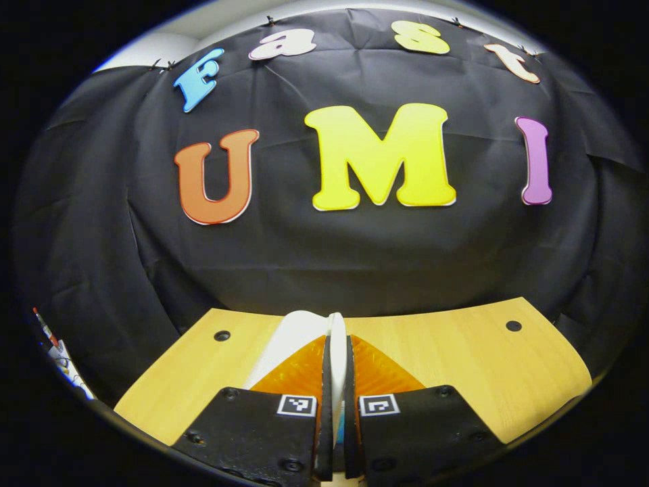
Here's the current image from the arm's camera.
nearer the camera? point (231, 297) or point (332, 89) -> point (332, 89)
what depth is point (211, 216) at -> 530 mm
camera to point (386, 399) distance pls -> 59 mm
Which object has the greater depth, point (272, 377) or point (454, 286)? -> point (454, 286)
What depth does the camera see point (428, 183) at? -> 416 mm
